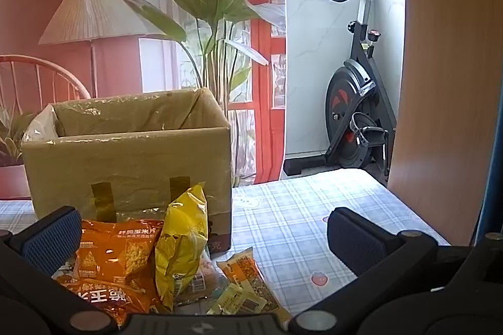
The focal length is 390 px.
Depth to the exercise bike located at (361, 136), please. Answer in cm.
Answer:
Looks like 118.3 centimetres.
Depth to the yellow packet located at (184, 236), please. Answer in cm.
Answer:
Looks like 44.3 centimetres.
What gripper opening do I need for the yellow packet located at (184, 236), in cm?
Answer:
About 5.5 centimetres, judging by the image.
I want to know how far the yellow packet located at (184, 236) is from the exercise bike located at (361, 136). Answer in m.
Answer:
It's about 0.922 metres.
